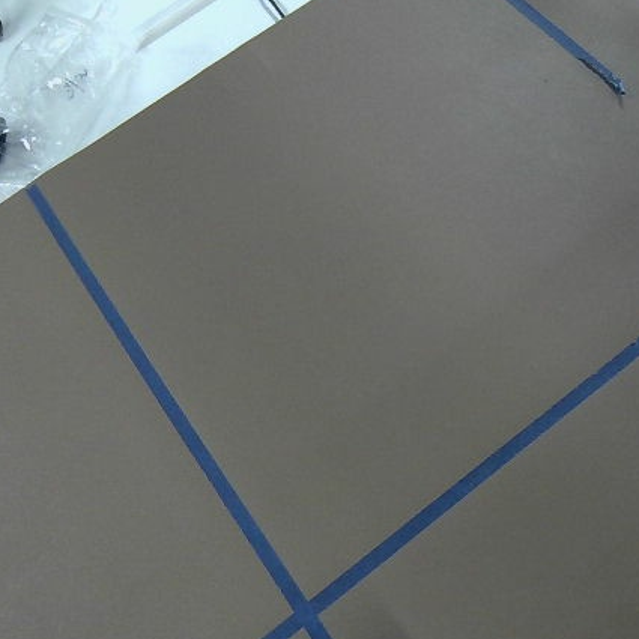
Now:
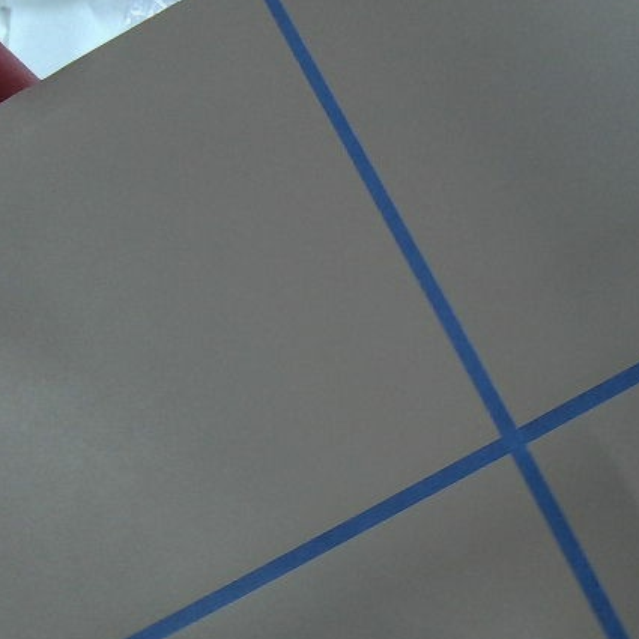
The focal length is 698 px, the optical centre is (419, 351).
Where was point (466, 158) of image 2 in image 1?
[240, 347]
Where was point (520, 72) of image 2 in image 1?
[282, 262]
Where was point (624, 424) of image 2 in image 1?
[403, 581]
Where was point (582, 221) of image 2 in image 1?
[348, 393]
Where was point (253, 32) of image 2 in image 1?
[33, 248]
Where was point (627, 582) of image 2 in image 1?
out of view
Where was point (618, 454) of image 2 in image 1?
[401, 612]
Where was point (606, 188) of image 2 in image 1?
[366, 360]
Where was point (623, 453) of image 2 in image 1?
[404, 609]
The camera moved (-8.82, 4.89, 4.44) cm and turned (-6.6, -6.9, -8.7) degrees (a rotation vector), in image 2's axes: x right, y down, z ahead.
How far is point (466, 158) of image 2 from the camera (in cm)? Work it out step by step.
Same point in image 1: (240, 347)
Lens distortion: small
Without the rotation = (240, 347) rotated by (6.6, 6.9, 8.7) degrees = (335, 247)
Parallax in x = 335 − 466 = -131 px
Pixels from centre = 335 − 419 = -84 px
Depth = (focal length × move right − pixels from centre × move ahead) ÷ parallax = (698 × (-8.82) − (-84) × 4.44) ÷ (-131) = (-6156.36 − (-372.96)) ÷ (-131) = -5783.4 ÷ (-131) = 44.1 cm
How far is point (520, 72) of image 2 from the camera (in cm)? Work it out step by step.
Same point in image 1: (282, 262)
Lens distortion: small
Without the rotation = (282, 262) rotated by (6.6, 6.9, 8.7) degrees = (387, 167)
Parallax in x = 387 − 520 = -133 px
Pixels from centre = 387 − 419 = -32 px
Depth = (focal length × move right − pixels from centre × move ahead) ÷ parallax = (698 × (-8.82) − (-32) × 4.44) ÷ (-133) = (-6156.36 − (-142.08)) ÷ (-133) = -6014.28 ÷ (-133) = 45.2 cm
